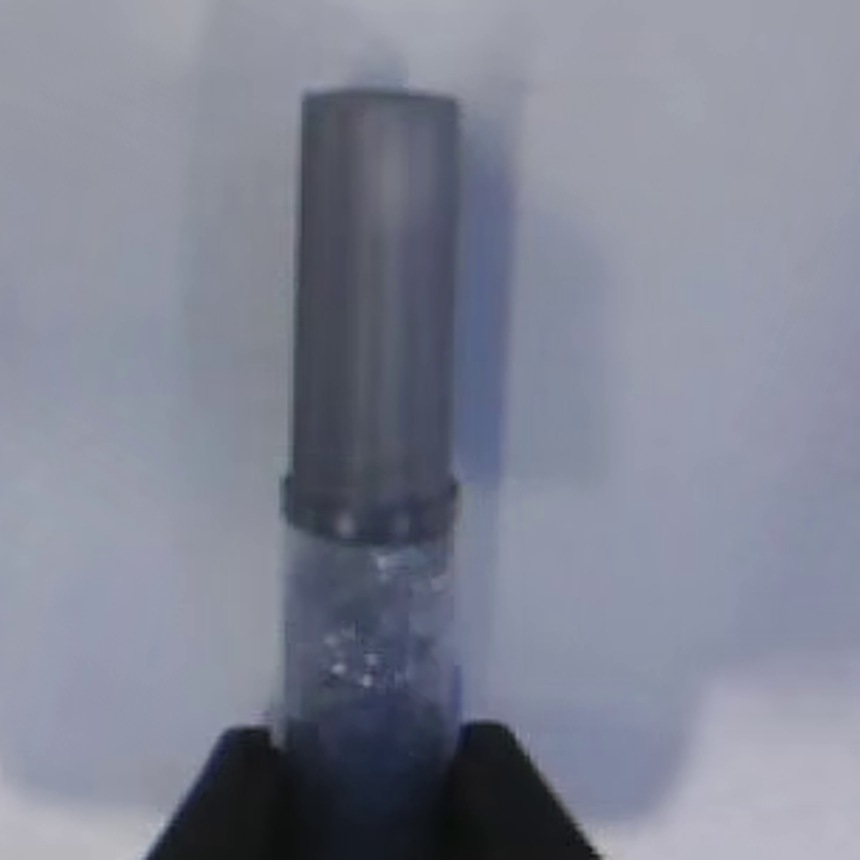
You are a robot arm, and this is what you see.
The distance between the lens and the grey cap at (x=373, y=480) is 106 millimetres.
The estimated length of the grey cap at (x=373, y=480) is 33 millimetres.
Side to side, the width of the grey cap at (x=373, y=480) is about 12 millimetres.
